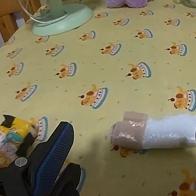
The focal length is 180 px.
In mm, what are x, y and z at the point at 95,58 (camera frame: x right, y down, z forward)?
(-5, -67, 307)

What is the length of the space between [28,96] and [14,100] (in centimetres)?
2.5

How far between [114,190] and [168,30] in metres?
0.313

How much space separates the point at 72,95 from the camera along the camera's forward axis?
25.5cm

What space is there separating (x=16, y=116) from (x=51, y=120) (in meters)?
0.061

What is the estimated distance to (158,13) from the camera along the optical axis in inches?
15.71

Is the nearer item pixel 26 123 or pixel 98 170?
pixel 98 170

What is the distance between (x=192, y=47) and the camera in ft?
0.916

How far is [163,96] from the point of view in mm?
220

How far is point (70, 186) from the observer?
102 mm

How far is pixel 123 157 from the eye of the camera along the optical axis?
0.177 m

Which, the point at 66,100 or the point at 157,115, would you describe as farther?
the point at 66,100

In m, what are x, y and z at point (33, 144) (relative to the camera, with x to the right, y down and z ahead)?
(-0.081, 0.058, 0.210)

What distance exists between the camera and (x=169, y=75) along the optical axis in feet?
0.797

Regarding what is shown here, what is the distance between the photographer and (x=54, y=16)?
1.414 ft

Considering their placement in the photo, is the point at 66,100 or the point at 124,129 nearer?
the point at 124,129

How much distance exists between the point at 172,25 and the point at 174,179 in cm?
31.8
